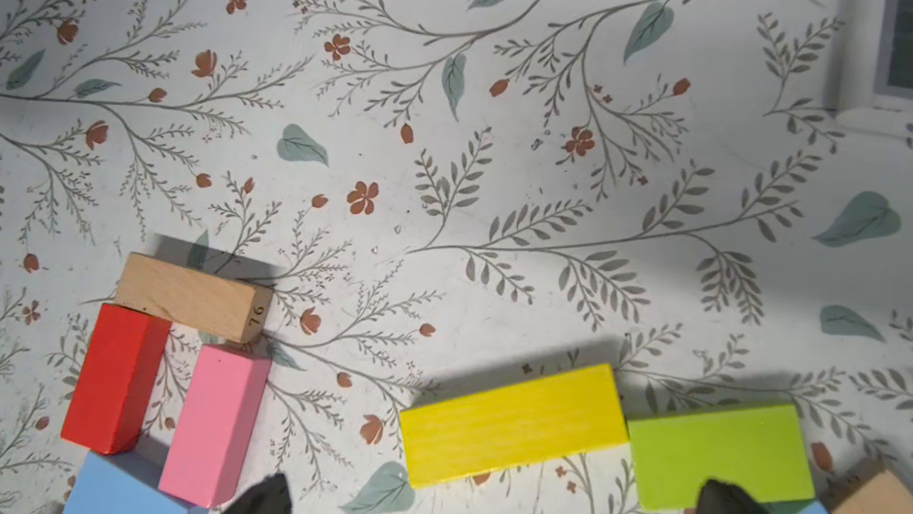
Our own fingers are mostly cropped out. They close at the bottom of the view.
Q1. Tell me the along-axis distance from the gripper's tips to the lime green block @ (741,446). Roughly is fine.
A1. 3 in

Q2. How much left-right adjustment before the fingers are lined up with the pink block @ (210,436)? Roughly is fine.
A2. 5 in left

Q3. Moving forward 1 in along where it's aimed, does the hand stay short of the yellow block @ (548,418)?
A3. yes

Q4. Estimate the left/right move needed to align the gripper with the lime green block @ (741,446). Roughly is fine.
A4. 3 in right

Q5. How far does the hand need to go straight ahead to be even with the pink block @ (210,436)? Roughly is fine.
A5. 4 in

